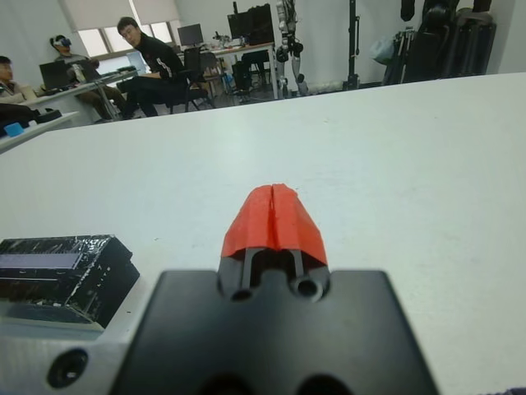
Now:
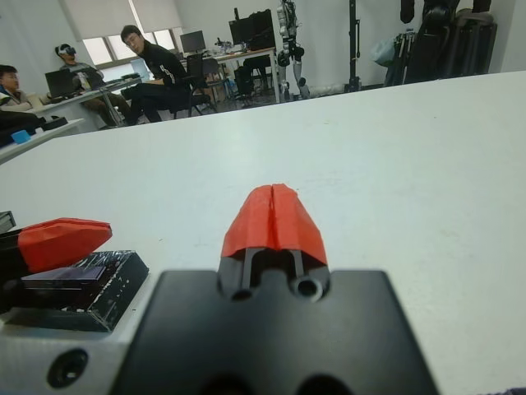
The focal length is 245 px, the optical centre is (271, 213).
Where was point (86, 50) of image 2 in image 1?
[82, 42]
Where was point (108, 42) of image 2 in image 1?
[103, 34]
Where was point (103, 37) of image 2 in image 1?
[98, 28]
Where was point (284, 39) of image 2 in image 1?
[283, 35]
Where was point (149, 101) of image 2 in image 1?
[145, 95]
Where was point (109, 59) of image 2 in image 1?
[105, 51]
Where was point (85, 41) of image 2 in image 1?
[80, 32]
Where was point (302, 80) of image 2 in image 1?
[301, 76]
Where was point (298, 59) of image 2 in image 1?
[297, 55]
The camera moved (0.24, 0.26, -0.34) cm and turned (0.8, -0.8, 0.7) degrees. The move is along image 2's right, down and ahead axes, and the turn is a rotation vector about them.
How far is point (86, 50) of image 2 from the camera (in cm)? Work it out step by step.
Match in image 1: (82, 42)
Lens distortion: small
Without the rotation = (82, 42) rotated by (-0.8, 0.8, -0.7) degrees = (87, 51)
Shift in x = 87 - 86 = 1 px, too small to triangulate
Estimated depth ≈ 318.1 cm
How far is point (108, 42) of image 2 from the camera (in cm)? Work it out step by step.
Match in image 1: (103, 34)
Lens distortion: small
Without the rotation = (103, 34) rotated by (-0.8, 0.8, -0.7) degrees = (108, 43)
Shift in y = 43 - 42 = 1 px, too small to triangulate
Estimated depth ≈ 338.5 cm
